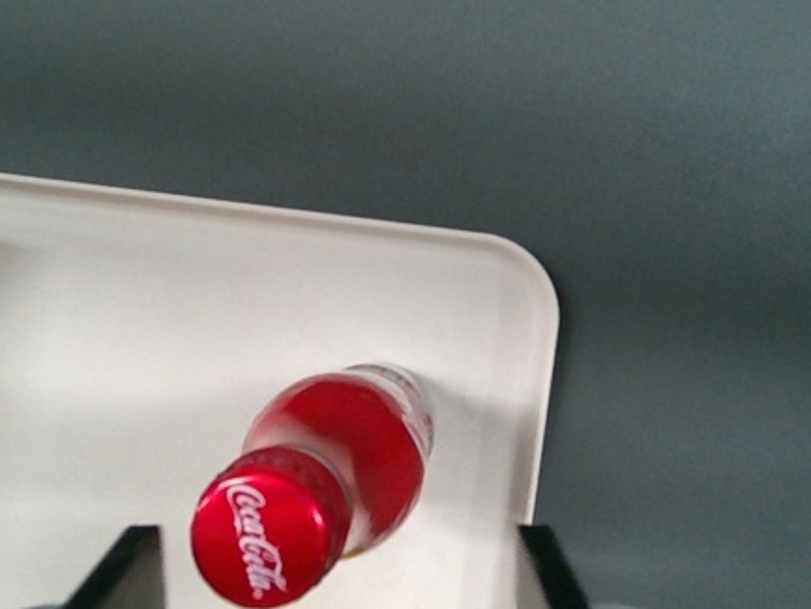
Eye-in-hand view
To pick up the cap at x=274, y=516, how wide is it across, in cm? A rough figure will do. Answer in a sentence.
The physical width of the cap at x=274, y=516 comes out to 3 cm.
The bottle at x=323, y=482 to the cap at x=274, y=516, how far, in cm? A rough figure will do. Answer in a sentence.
The distance separating the bottle at x=323, y=482 and the cap at x=274, y=516 is roughly 1 cm.
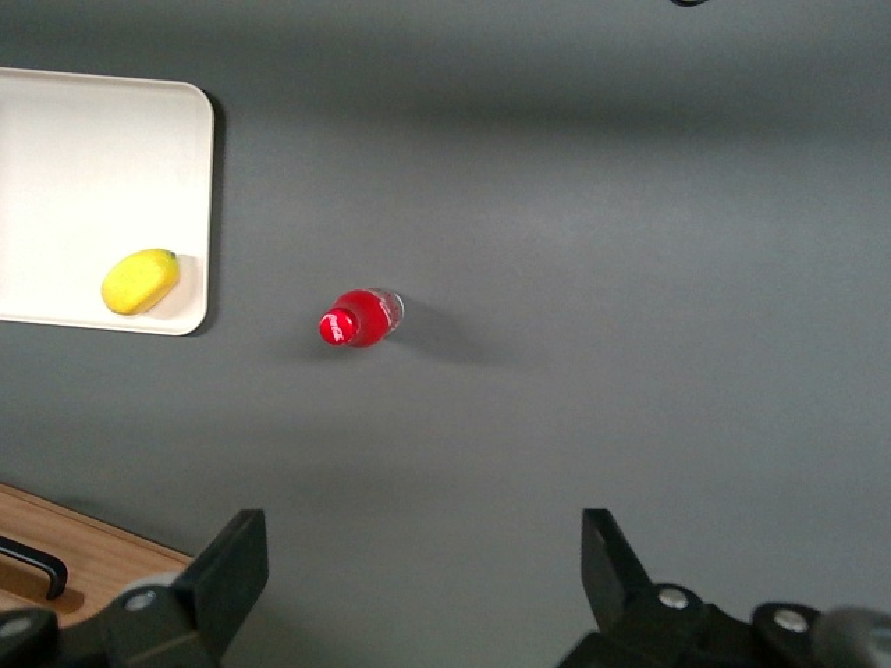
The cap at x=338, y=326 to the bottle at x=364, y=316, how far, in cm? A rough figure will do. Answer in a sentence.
The distance separating the cap at x=338, y=326 and the bottle at x=364, y=316 is roughly 4 cm.
